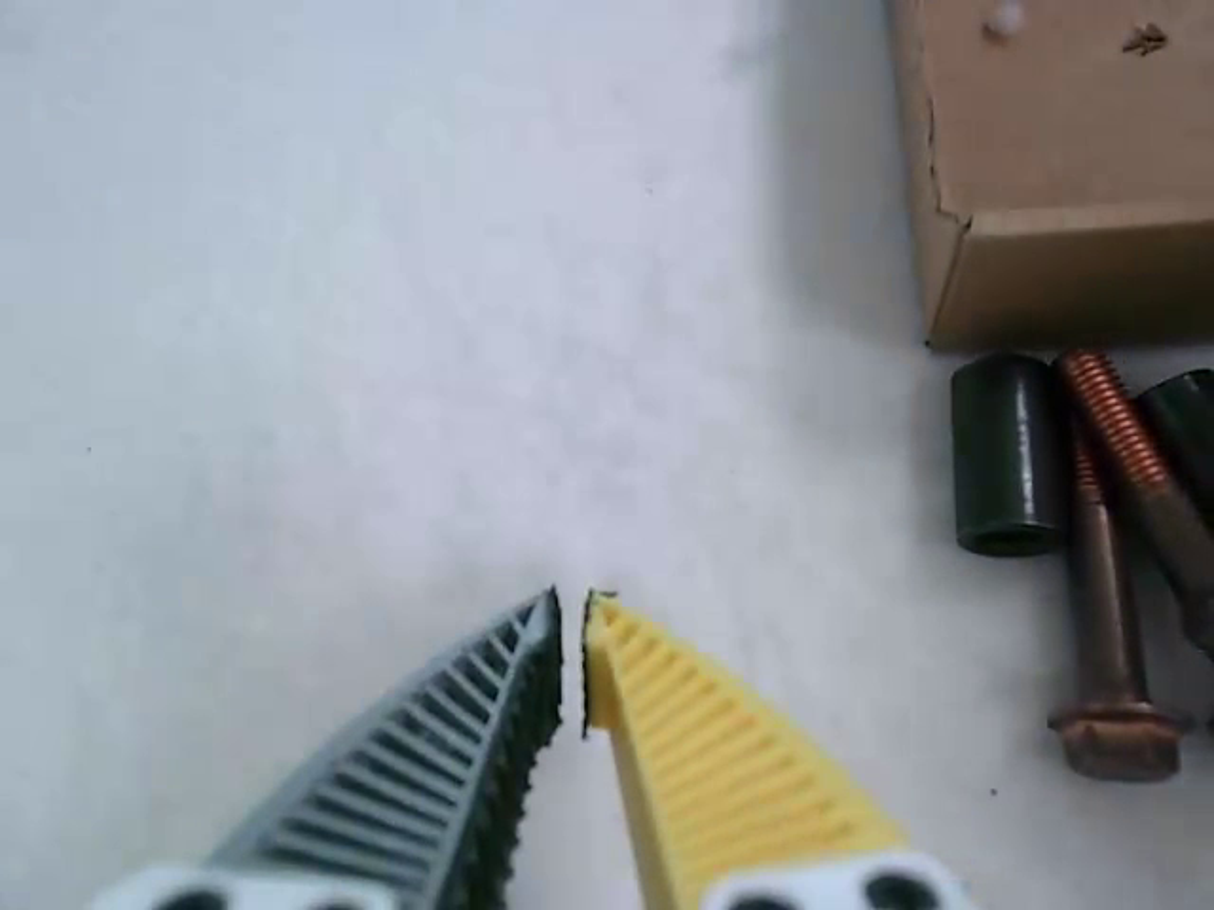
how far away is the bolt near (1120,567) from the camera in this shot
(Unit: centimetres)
Approximately 16.3 centimeters.

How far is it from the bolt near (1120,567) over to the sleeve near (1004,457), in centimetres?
About 2.9 centimeters, straight-line.

